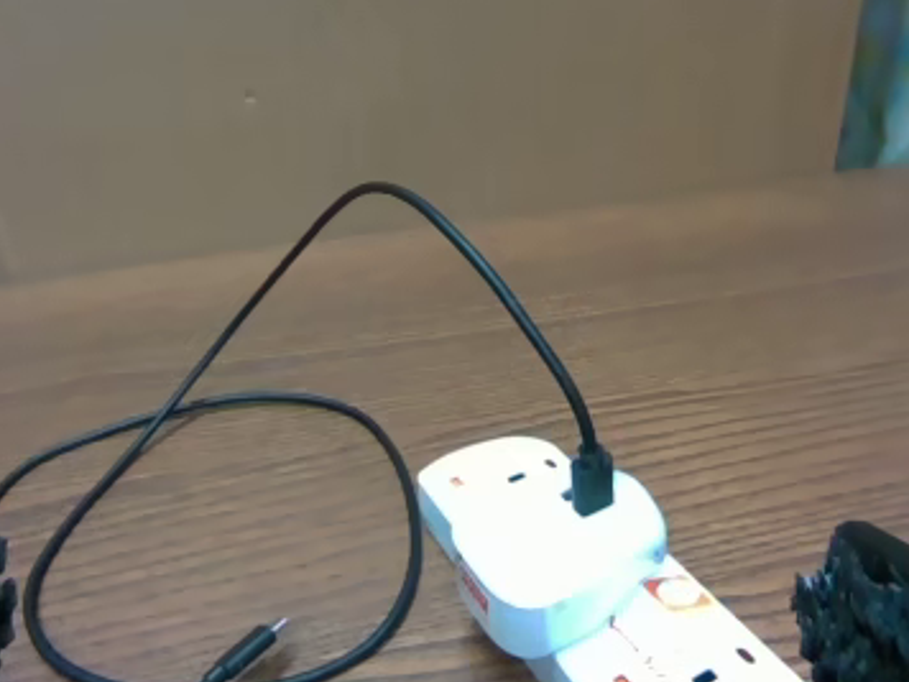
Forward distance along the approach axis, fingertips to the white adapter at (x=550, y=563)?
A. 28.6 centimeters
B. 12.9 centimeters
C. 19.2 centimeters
B
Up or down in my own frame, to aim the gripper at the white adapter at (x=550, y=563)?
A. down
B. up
A
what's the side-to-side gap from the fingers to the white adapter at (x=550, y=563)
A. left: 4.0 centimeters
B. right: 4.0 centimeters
B
